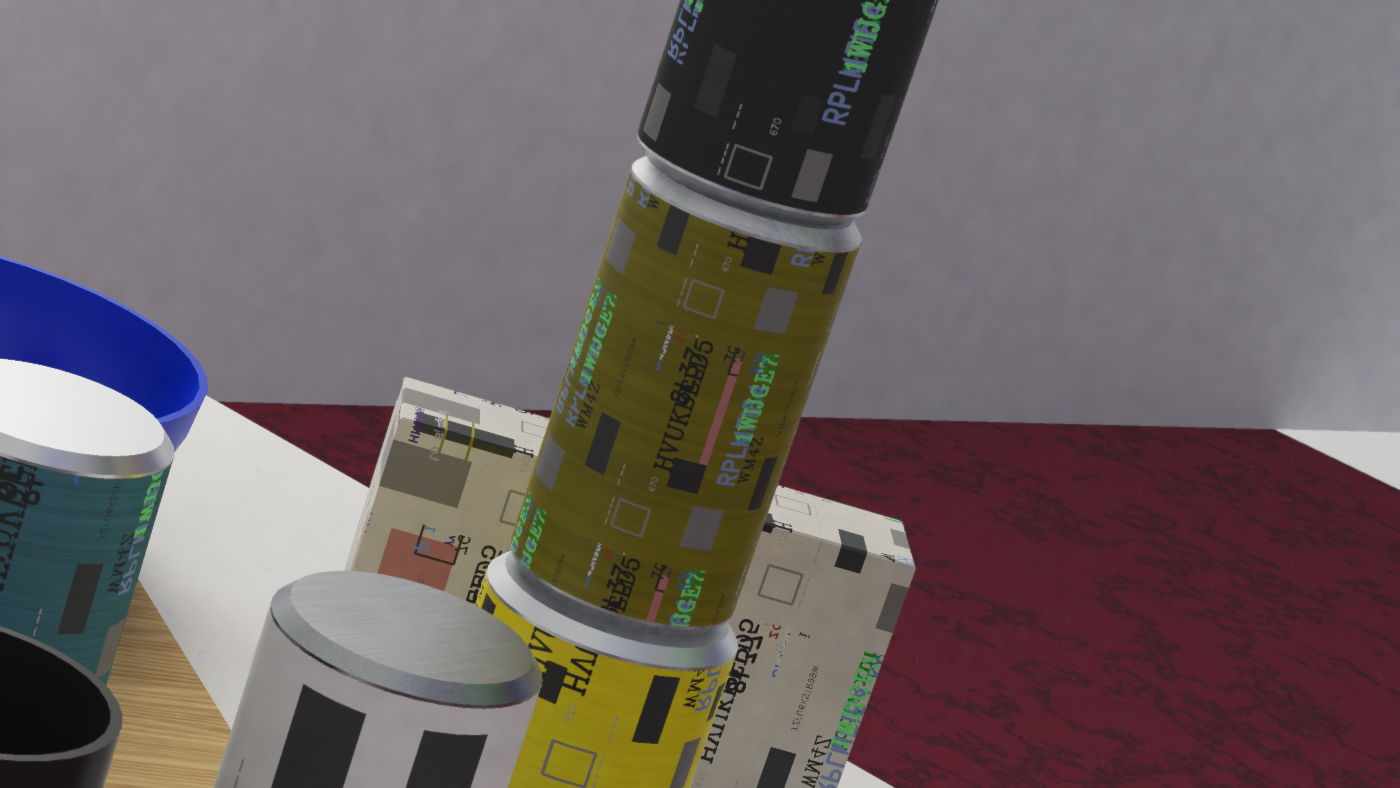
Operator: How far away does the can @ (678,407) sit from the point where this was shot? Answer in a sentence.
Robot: The can @ (678,407) sits about 1.02 m away.
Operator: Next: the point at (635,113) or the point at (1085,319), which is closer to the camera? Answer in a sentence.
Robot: The point at (635,113) is in front.
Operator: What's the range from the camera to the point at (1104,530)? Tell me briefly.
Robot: Estimated at 4.97 m.
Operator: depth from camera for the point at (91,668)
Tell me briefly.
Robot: 1.06 m.
